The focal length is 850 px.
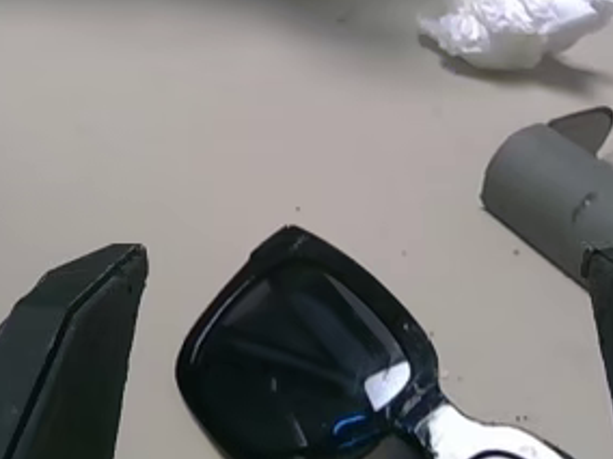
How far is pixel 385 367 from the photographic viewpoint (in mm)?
187

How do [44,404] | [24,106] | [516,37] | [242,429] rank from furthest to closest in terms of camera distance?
[516,37] → [24,106] → [242,429] → [44,404]

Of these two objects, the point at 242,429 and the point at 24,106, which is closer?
the point at 242,429

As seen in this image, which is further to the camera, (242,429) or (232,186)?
(232,186)

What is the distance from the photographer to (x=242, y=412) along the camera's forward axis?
0.19 m

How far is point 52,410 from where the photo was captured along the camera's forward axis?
88 mm

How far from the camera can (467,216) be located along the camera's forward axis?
0.26 m

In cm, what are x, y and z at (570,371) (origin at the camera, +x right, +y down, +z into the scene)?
(6.7, 3.6, 21.8)

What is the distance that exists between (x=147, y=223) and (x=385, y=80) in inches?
4.83

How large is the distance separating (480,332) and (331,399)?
5.8 centimetres

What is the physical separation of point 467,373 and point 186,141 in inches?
4.77

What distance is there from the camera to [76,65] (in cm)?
30.8

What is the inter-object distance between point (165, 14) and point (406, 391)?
0.22 metres

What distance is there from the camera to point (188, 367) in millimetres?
198

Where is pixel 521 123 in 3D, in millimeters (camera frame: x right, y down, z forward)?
(78, -39, 309)

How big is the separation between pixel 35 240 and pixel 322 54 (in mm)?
149

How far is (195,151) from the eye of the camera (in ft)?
0.90

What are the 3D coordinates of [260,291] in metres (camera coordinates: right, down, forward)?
(-0.011, 0.015, 0.206)

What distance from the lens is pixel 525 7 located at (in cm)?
32.3

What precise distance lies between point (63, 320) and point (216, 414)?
0.318 ft

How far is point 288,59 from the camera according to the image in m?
0.33

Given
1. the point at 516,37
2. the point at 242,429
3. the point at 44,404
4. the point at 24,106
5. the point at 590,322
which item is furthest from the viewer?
the point at 516,37
